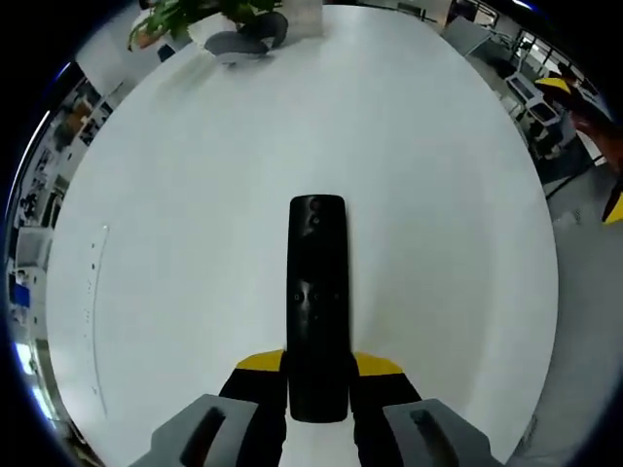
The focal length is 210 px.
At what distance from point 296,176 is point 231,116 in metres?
0.130

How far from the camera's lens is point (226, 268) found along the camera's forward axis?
13.9 cm

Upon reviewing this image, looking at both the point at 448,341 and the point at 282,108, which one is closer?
the point at 448,341

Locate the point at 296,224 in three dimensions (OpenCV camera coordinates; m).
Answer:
(-0.016, -0.016, 0.125)

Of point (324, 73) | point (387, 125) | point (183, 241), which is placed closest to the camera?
point (183, 241)

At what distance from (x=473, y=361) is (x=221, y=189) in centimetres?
25.4

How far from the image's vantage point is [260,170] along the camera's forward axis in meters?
0.158

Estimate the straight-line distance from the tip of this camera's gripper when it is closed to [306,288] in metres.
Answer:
0.031

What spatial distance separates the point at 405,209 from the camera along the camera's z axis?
0.144m

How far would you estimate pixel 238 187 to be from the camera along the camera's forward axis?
0.511 feet

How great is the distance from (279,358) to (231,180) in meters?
0.144

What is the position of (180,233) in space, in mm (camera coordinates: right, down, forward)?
(-123, -15, 149)

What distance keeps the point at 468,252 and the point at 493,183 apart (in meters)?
0.094

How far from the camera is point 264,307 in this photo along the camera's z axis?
0.132 metres

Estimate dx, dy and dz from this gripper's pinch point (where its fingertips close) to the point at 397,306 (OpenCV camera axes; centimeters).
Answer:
(5.3, -1.2, 0.4)

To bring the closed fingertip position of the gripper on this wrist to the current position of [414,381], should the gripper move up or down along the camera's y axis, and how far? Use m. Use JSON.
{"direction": "down", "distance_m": 0.043}

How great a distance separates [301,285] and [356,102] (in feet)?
0.642

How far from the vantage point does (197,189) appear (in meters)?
0.159

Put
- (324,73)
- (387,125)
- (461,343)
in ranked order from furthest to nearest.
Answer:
(324,73), (387,125), (461,343)

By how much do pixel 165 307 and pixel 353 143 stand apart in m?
0.217

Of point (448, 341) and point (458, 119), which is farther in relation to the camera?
point (458, 119)

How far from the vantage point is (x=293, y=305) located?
11.4cm

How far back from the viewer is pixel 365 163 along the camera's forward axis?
15.6cm

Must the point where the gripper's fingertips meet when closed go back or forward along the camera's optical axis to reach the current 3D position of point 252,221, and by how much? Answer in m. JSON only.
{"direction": "forward", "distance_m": 0.023}

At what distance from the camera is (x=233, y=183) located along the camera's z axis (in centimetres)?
15.7

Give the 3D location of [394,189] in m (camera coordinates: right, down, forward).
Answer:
(0.057, -0.048, 0.149)

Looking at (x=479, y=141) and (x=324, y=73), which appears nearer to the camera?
(x=479, y=141)
